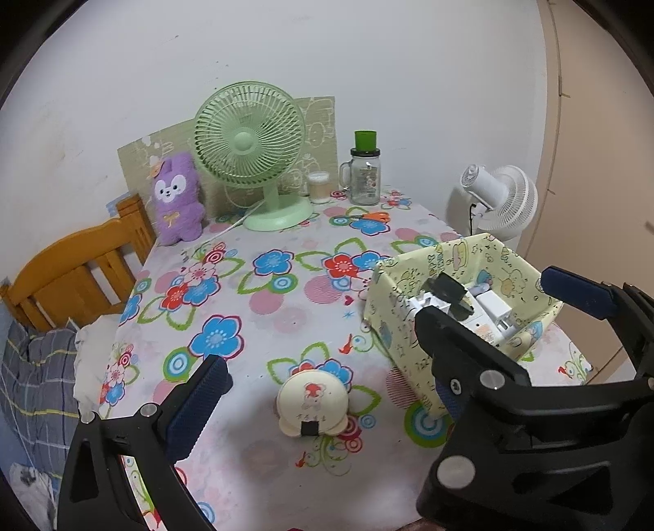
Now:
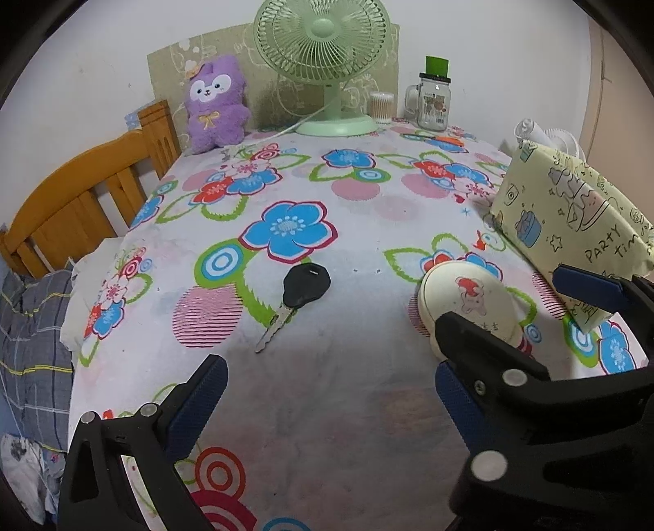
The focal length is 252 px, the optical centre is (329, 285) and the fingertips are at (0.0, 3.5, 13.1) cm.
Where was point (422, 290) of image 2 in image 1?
[279, 394]
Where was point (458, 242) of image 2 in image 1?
[324, 350]
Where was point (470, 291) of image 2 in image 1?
[313, 393]
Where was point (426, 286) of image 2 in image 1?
[282, 391]
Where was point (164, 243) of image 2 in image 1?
[144, 343]
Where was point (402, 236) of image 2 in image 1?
[284, 347]
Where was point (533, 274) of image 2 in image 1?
[391, 370]
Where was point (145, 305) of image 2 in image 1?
[136, 388]
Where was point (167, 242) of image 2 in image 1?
[146, 343]
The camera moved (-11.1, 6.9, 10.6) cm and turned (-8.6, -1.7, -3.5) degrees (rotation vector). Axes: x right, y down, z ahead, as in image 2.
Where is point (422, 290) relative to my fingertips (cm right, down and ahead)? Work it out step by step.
In image 1: (279, 394)
Lens distortion: too large to triangulate
Depth by eye ≈ 15.5 cm
Right of the camera ≈ 6.0 cm
Down from the camera ≈ 0.3 cm
From the fingertips = (right, down, depth) - fingertips = (6.0, 0.3, 15.5) - (0.0, 3.5, 13.1) = (6.0, -3.2, 2.4) cm
Would the fingertips close on that exact spot? no
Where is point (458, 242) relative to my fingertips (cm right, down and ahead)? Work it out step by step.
In image 1: (324, 350)
Lens distortion: too large to triangulate
Depth by eye ≈ 19.8 cm
Right of the camera ≈ 11.3 cm
Down from the camera ≈ -3.8 cm
From the fingertips = (right, down, depth) - fingertips = (11.3, -3.8, 19.8) - (0.0, 3.5, 13.1) = (11.3, -7.3, 6.7) cm
Would the fingertips close on that exact spot? no
